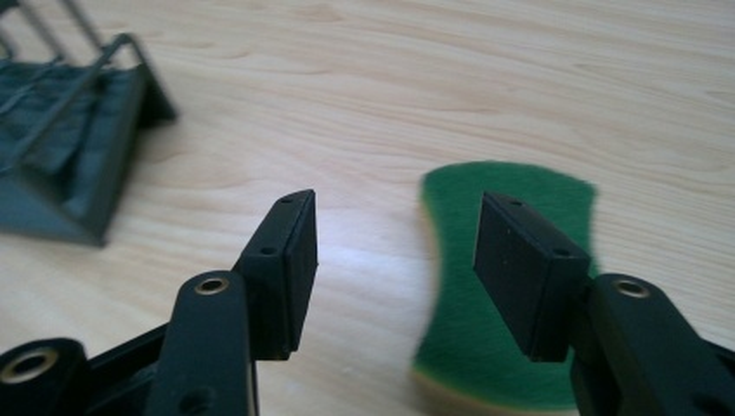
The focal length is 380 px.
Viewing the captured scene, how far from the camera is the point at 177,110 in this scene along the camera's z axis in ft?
0.79

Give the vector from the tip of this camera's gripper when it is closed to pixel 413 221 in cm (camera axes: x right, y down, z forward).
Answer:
(1.4, 0.0, 7.6)

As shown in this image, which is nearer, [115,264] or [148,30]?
[115,264]

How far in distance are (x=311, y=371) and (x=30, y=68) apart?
220 millimetres

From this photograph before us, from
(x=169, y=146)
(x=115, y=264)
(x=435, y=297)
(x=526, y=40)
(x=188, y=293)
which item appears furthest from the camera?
(x=526, y=40)

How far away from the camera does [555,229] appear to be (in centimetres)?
8.4

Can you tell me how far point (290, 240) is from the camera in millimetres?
81

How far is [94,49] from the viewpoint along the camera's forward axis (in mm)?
282

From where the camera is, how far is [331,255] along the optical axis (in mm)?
180

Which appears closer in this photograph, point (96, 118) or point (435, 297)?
point (435, 297)

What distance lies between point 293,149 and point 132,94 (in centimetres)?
9.0

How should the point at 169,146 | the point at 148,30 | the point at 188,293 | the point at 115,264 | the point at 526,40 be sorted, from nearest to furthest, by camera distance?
the point at 188,293, the point at 115,264, the point at 169,146, the point at 526,40, the point at 148,30

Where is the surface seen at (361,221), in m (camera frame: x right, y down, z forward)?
(-0.003, 0.007, 0.189)

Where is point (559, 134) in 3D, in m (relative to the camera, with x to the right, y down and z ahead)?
(0.110, -0.042, 0.215)

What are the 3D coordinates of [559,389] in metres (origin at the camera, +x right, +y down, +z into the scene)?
(0.062, 0.058, 0.120)

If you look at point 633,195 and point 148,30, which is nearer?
point 633,195

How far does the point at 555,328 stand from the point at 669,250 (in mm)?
139

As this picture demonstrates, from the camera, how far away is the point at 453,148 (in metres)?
0.21

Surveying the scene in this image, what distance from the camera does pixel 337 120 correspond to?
229 millimetres

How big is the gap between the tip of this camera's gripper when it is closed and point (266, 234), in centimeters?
4.3

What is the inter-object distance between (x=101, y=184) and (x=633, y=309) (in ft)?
0.71

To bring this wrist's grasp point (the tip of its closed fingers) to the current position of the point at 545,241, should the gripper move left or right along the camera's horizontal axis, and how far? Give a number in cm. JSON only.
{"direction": "right", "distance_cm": 2.8}

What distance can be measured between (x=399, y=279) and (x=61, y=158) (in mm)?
173

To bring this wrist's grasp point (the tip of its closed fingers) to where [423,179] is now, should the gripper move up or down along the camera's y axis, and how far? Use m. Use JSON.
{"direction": "up", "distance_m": 0.020}

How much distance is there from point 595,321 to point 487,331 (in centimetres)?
7.6

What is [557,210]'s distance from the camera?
0.17 m

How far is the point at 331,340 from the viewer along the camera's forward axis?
6.25 inches
